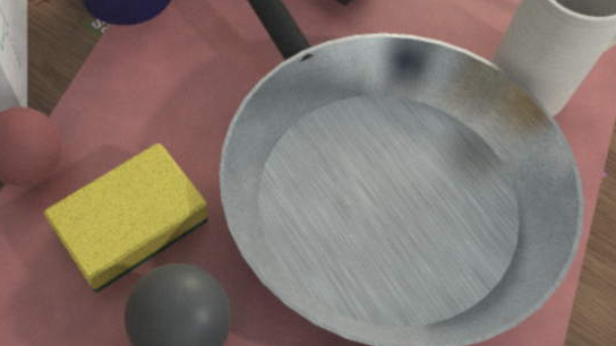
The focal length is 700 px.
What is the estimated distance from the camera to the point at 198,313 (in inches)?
15.69

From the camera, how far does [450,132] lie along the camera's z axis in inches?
21.44

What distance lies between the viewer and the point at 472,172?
529 mm

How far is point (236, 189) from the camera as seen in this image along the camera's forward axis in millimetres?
475

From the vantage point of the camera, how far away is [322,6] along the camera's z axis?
23.71 inches

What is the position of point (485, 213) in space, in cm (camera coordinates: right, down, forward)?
(12.5, 2.9, 51.4)

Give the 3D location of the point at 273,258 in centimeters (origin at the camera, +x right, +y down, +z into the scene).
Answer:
(-2.4, 5.9, 47.9)

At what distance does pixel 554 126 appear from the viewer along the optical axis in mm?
504

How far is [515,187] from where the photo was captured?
0.524 m

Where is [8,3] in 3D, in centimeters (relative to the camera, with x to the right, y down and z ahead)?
(-22.7, -12.9, 51.3)

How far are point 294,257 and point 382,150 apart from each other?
11.0cm

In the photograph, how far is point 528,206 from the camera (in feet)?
1.675

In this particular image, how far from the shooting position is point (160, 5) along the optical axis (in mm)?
579

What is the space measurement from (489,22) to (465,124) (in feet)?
0.361
